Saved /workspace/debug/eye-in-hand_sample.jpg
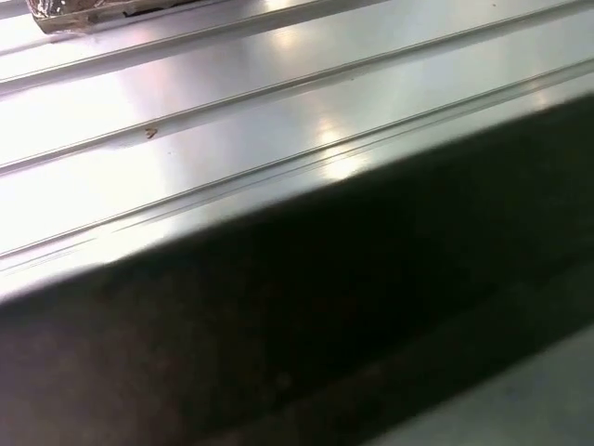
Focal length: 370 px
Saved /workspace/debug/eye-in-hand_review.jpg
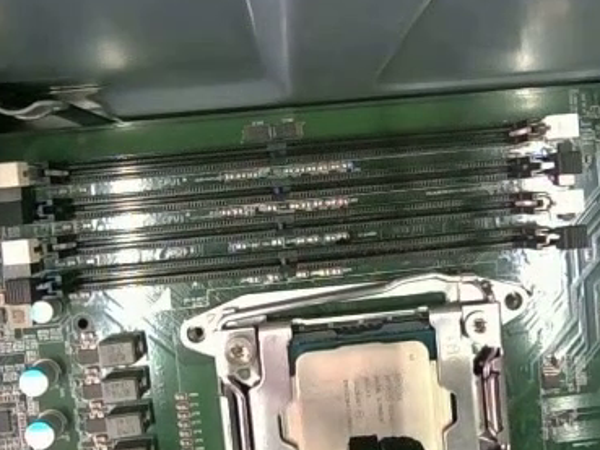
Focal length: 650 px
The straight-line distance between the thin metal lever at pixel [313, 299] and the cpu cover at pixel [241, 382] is 3.2 cm.
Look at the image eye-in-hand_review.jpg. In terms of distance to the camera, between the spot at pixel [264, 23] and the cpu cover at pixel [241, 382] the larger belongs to the cpu cover at pixel [241, 382].
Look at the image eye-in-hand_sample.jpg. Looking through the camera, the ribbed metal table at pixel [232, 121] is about 18.8 cm away.
